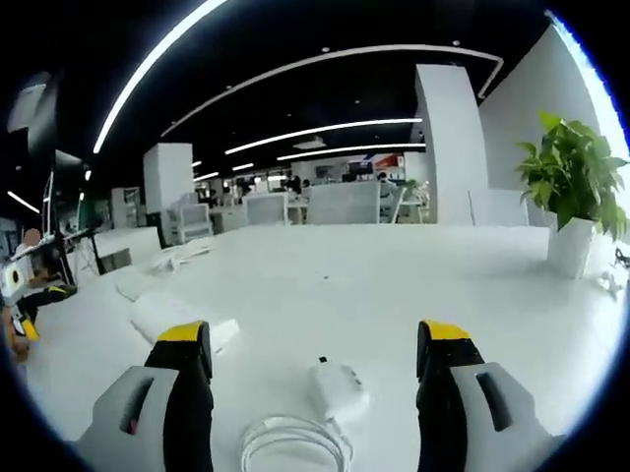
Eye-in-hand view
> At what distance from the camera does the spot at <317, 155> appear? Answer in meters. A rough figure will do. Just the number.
4.5
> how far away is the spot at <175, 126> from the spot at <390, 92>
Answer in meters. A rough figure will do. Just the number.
4.0
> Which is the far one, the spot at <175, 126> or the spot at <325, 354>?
spot at <175, 126>
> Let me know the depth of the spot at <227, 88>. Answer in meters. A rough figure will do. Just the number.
2.3
